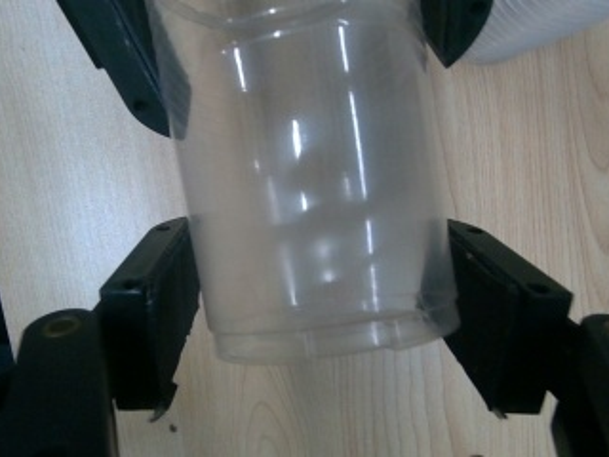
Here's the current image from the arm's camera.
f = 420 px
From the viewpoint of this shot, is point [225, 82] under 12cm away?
yes

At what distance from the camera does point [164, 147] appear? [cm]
Its depth is about 20.9cm.

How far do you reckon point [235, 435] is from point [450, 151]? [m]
I'd say 0.205m.

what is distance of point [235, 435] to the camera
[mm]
238mm, roughly.

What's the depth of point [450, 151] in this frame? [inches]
The camera is 9.5in from point [450, 151].

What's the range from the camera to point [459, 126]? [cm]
It's roughly 24.0cm from the lens.

